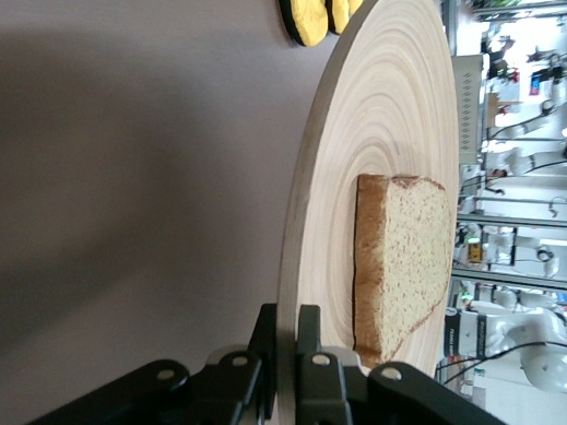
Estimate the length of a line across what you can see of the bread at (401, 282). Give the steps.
True span: about 11.0 cm
Opposite edges: (398, 350), (406, 179)
Span in the image = sqrt((406 - 398)^2 + (350 - 179)^2) = 171 px
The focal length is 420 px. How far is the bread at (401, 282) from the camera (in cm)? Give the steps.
Distance from the camera = focal length * true span / span in the image = 420 * 11.0 / 171 = 27.0 cm
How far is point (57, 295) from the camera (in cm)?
22.2
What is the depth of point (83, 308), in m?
0.237
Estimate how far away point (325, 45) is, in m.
0.541
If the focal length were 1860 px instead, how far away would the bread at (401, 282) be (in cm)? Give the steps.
Distance from the camera = focal length * true span / span in the image = 1860 * 11.0 / 171 = 119.6 cm
